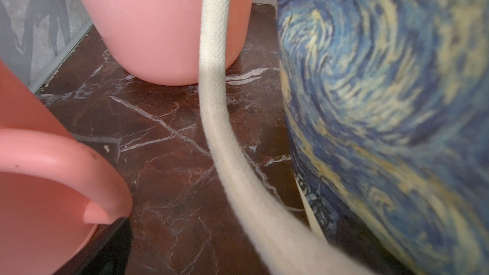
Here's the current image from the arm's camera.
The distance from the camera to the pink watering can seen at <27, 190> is 10 cm.
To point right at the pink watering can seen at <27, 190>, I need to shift 10 cm to the left and 1 cm up.
